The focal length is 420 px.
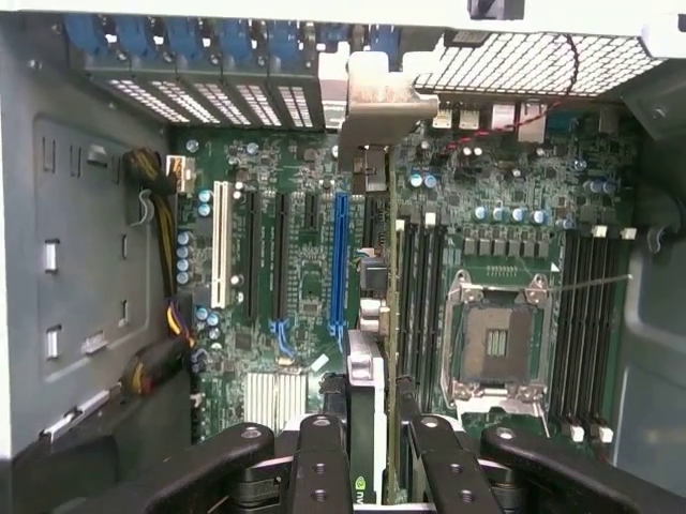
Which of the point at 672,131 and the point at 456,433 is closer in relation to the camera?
the point at 456,433

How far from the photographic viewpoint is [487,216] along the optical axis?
11.70 inches

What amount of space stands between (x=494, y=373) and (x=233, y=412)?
0.634 ft

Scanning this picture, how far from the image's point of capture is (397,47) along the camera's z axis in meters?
0.172

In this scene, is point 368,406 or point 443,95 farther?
point 443,95

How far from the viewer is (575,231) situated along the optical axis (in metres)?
0.287

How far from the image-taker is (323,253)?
0.300 m

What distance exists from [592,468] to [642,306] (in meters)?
0.257

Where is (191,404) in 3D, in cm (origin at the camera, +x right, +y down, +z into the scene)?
(-10.8, 10.2, 30.0)

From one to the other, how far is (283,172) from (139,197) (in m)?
0.095

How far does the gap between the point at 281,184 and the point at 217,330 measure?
0.373 feet

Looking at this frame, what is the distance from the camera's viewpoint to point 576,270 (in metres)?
0.300

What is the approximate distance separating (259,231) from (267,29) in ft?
0.488

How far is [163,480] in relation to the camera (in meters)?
0.080

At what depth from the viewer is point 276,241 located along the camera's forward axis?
0.975ft

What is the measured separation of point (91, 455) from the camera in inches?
7.27

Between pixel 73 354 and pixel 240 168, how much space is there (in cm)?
15.6

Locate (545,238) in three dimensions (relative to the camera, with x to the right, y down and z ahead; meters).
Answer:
(0.145, -0.017, 0.299)

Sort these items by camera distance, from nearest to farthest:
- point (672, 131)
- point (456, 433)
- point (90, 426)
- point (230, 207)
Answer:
point (456, 433)
point (90, 426)
point (672, 131)
point (230, 207)

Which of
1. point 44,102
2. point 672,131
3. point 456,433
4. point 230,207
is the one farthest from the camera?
point 230,207

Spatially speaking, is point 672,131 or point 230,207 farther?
point 230,207

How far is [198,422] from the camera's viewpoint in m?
0.310

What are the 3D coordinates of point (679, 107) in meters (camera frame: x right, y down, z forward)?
(0.172, -0.079, 0.214)
